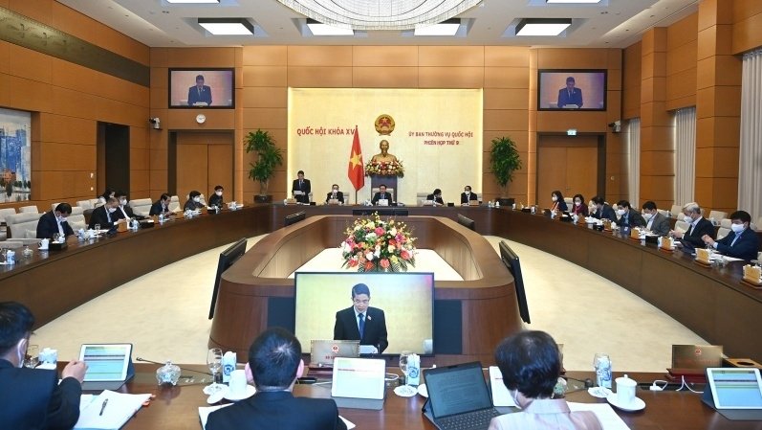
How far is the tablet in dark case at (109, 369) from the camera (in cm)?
241.2
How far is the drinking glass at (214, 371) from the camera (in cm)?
245.1
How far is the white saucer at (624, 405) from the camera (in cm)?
217.9
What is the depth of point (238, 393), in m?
2.28
